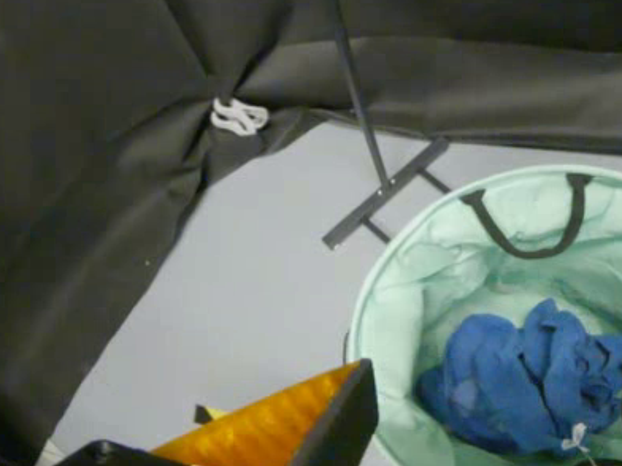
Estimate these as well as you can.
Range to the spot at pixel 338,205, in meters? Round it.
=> Looks like 0.85 m.
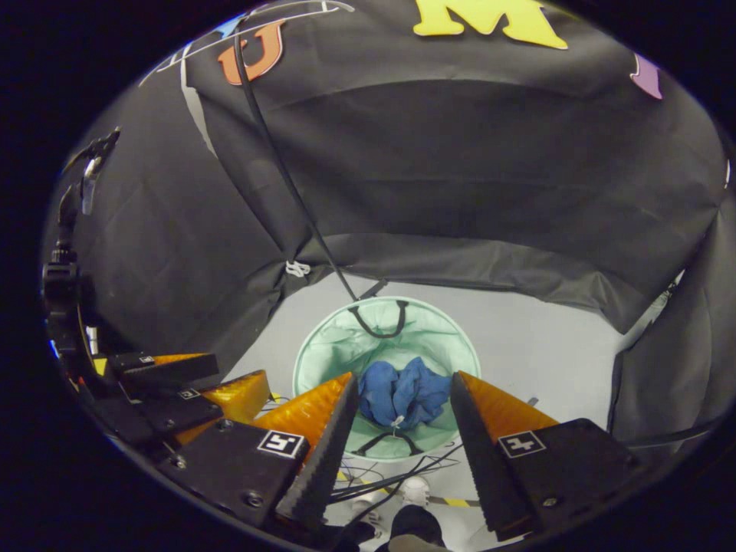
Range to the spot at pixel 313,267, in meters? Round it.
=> Looks like 1.15 m.
